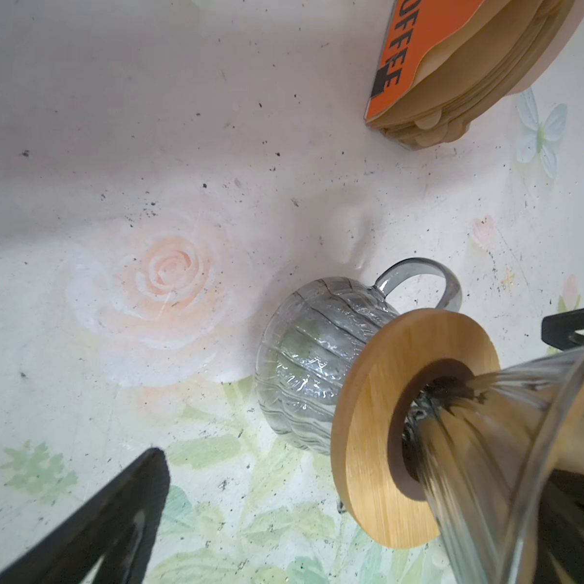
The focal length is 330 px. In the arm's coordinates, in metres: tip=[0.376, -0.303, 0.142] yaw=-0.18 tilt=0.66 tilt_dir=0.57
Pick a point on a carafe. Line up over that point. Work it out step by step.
Carafe: at (307, 354)
Where the gripper would land: (222, 360)
Offset right in the image ≈ 0.033 m
Offset up in the image ≈ 0.010 m
Image right, in the arm's axes = (cos(yaw), sin(yaw)) = (cos(-0.18), sin(-0.18)) = (0.984, -0.179)
Image up, in the arm's axes = (-sin(yaw), cos(yaw)) = (0.179, 0.984)
Move = offset right × image right + offset up × image up = 0.033 × (0.984, -0.179) + 0.010 × (0.179, 0.984) = (0.034, 0.004) m
Target = tip + move = (0.376, -0.303) + (0.034, 0.004) = (0.410, -0.299) m
Distance to move = √(0.034² + 0.004²) = 0.034 m
Lined up before moving (within 0.02 m)? 0.034 ≥ 0.02, so no
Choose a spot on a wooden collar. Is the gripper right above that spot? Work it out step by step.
Wooden collar: at (371, 405)
Where the gripper would land: (222, 360)
Offset right in the image ≈ 0.032 m
Offset up in the image ≈ 0.004 m
Image right, in the arm's axes = (cos(yaw), sin(yaw)) = (cos(-0.18), sin(-0.18)) = (0.984, -0.179)
Image up, in the arm's axes = (-sin(yaw), cos(yaw)) = (0.179, 0.984)
Move = offset right × image right + offset up × image up = 0.032 × (0.984, -0.179) + 0.004 × (0.179, 0.984) = (0.032, -0.002) m
Target = tip + move = (0.376, -0.303) + (0.032, -0.002) = (0.408, -0.305) m
Distance to move = √(0.032² + (-0.002)²) = 0.032 m
Lined up (within 0.02 m)? 0.032 ≥ 0.02, so no
